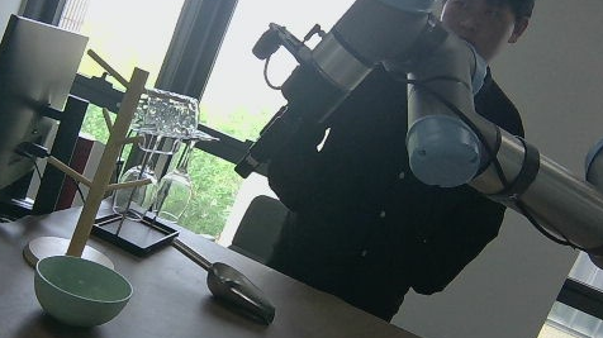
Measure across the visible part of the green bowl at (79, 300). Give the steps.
True size ≈ 11.9 cm
Opposite edges: (34, 279), (124, 306)
Apparent size = √((124 − 34)² + (306 − 279)²) = 94 px
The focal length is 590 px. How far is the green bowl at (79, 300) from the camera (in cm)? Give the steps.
Distance from the camera = focal length × true size / apparent size = 590 × 11.9 / 94 = 74.7 cm
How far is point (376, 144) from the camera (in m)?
1.328
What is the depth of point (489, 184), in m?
0.704
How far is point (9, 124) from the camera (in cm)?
100.6
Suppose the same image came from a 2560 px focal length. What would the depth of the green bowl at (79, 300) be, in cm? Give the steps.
Distance from the camera = focal length × true size / apparent size = 2560 × 11.9 / 94 = 324.1 cm
